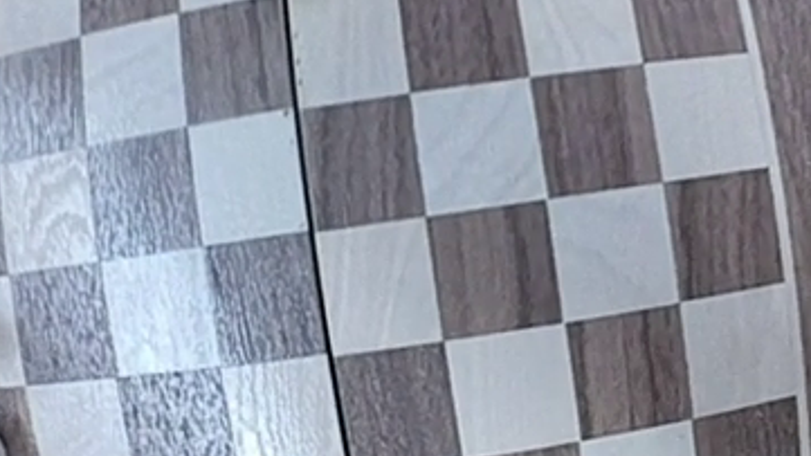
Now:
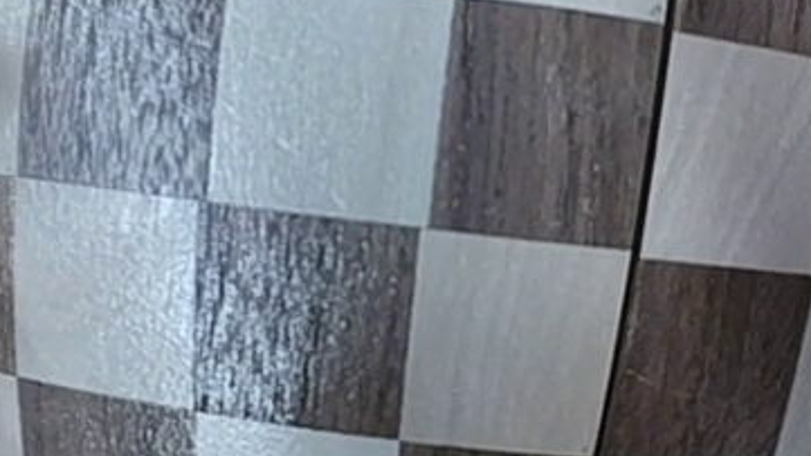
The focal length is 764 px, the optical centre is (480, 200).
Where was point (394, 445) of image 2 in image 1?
out of view
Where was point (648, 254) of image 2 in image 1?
[336, 353]
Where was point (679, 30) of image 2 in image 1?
[317, 230]
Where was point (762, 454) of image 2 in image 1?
[452, 454]
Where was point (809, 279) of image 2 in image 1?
[440, 344]
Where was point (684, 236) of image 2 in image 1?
[353, 338]
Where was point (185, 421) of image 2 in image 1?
out of view
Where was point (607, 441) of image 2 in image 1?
out of view
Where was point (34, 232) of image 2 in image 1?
[41, 411]
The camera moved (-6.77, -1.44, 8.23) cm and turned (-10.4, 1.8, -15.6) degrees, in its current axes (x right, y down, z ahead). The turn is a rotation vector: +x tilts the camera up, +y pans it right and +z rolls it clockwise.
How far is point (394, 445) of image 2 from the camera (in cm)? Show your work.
Match in image 1: out of view, so can't triangulate
Estimated depth ≈ 10.3 cm
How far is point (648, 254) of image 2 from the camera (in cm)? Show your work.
Match in image 1: (336, 353)
Lens distortion: small
Corrected for the turn = (336, 353) rotated by (10.4, -1.8, 15.6) degrees = (297, 168)
Shift in x = 297 - 648 = -351 px
Pixels from centre = 297 - 480 = -183 px
Depth = (focal length · move right - pixels from centre · move ahead) / shift = (764 · (-6.77) - (-183) · 8.23) / (-351) = (-5172.28 - (-1506.09)) / (-351) = -3666.19 / (-351) = 10.4 cm
